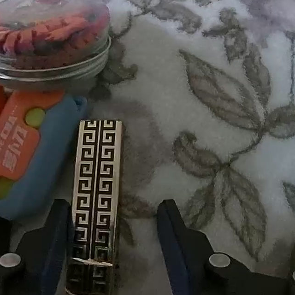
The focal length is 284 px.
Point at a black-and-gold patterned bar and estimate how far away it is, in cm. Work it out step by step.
Location: (96, 177)
Edges: (71, 206), (118, 210)
Span in the image = sqrt((118 - 71)^2 + (210 - 206)^2) = 47 px
Physical span: about 2.0 cm
Distance from the camera = focal length * physical span / span in the image = 284 * 2.0 / 47 = 12.1 cm
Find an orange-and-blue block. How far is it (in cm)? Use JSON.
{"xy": [22, 157], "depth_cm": 12.1}
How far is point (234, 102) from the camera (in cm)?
13.9
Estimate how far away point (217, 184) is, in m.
0.124
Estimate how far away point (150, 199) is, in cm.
12.5
